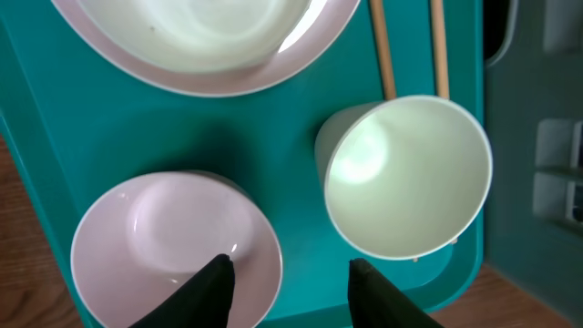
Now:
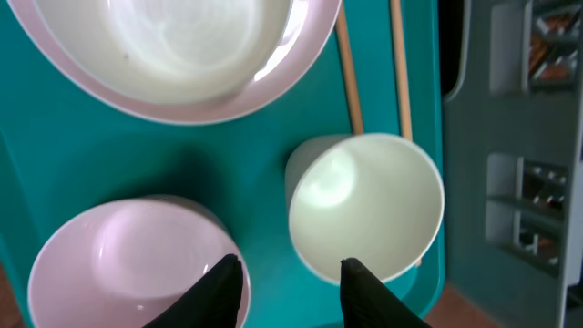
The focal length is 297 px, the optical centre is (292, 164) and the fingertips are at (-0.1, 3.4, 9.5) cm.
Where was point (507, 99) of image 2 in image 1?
[564, 58]
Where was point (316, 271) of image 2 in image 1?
[354, 244]
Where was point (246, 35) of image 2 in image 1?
[273, 2]
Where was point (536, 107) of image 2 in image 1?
out of view
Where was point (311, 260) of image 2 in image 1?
[348, 233]
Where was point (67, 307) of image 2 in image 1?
[106, 277]
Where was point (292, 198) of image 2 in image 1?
[326, 172]
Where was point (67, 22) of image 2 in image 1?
out of view
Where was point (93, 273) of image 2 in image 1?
[128, 245]
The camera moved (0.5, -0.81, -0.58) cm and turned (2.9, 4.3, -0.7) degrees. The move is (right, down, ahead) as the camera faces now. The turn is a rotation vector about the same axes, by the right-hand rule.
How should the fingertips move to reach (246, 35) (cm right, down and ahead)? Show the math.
Match in image 1: (273, 2)
Lens distortion: small, but the parallax is too slight for a reliable depth
Depth ≈ 18.7 cm
Right of the camera = (x − centre x) × depth / focal length = (246 − 292) × 18.7 / 297 = -2.9 cm
Down from the camera = (y − centre y) × depth / focal length = (35 − 164) × 18.7 / 297 = -8.1 cm
From the fingertips = (right, down, depth) − fingertips = (-2.9, -8.1, 18.7) − (-0.1, 3.4, 9.5) = (-2.8, -11.5, 9.2) cm
Would closing now pinch that exact spot? no
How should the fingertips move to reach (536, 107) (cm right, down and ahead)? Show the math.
Match in image 1: out of view, so can't triangulate
Depth ≈ 15.2 cm
Right of the camera ≈ 12.7 cm
Down from the camera ≈ -3.0 cm
From the fingertips = (right, down, depth) − fingertips = (12.7, -3.0, 15.2) − (-0.1, 3.4, 9.5) = (12.8, -6.4, 5.7) cm
Would closing now pinch that exact spot? no
